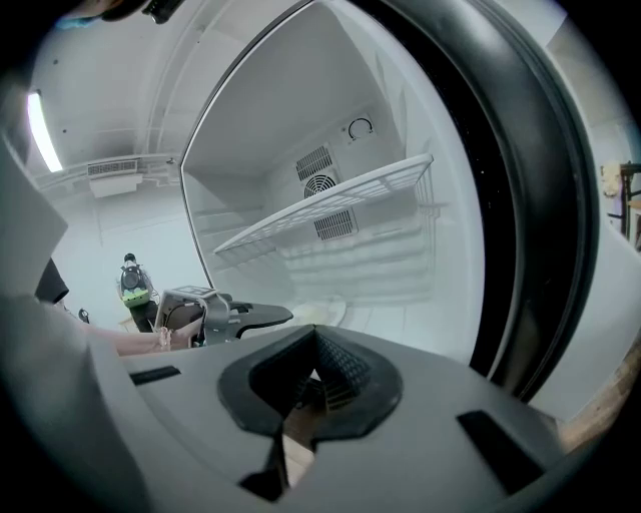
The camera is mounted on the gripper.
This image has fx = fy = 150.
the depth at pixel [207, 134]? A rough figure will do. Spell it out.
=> Eighteen centimetres
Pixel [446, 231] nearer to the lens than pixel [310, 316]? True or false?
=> True
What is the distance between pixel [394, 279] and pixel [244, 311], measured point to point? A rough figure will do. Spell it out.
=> Twenty-eight centimetres
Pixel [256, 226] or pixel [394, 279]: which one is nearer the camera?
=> Pixel [256, 226]
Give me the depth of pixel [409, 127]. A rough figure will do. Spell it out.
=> Ten centimetres
